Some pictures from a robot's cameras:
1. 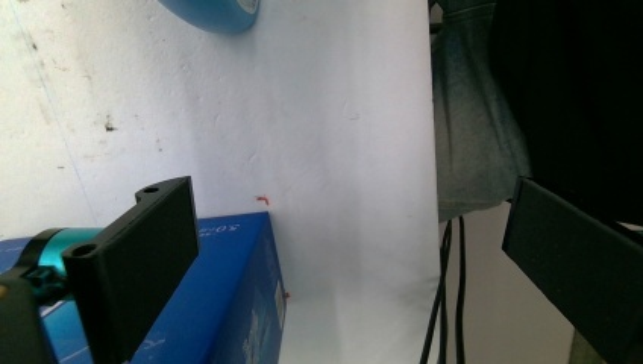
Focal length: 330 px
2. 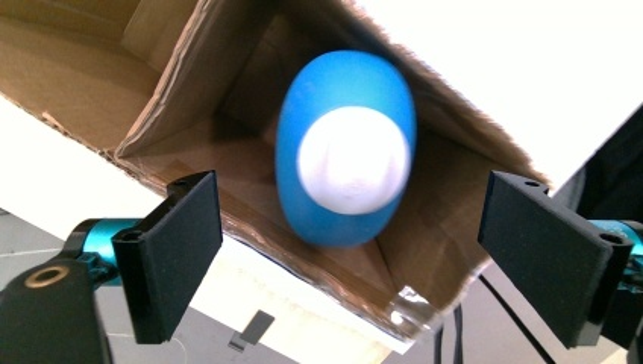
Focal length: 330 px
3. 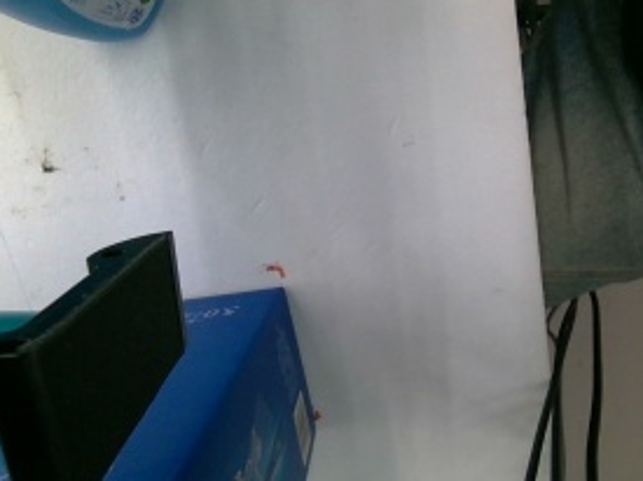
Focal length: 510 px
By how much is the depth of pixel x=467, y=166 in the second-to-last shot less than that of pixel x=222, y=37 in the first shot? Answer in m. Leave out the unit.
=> 0.06
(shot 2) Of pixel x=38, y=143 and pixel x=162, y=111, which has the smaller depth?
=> pixel x=162, y=111
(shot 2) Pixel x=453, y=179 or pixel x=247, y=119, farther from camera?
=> pixel x=247, y=119
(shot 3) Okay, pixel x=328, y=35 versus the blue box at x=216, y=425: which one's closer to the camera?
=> blue box at x=216, y=425
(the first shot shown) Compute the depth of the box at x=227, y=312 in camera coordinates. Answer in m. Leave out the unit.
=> 0.16
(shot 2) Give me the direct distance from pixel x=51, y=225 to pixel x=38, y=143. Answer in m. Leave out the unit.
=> 0.08
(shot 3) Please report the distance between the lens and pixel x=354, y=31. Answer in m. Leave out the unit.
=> 0.25
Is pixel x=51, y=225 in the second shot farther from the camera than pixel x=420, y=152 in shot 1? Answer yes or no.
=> yes
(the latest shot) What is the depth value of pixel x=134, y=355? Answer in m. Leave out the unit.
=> 0.09
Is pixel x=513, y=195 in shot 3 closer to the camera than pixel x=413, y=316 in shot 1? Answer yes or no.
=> yes
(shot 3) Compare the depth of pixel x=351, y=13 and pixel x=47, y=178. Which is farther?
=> pixel x=47, y=178
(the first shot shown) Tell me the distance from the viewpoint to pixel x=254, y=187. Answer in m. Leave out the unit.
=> 0.28
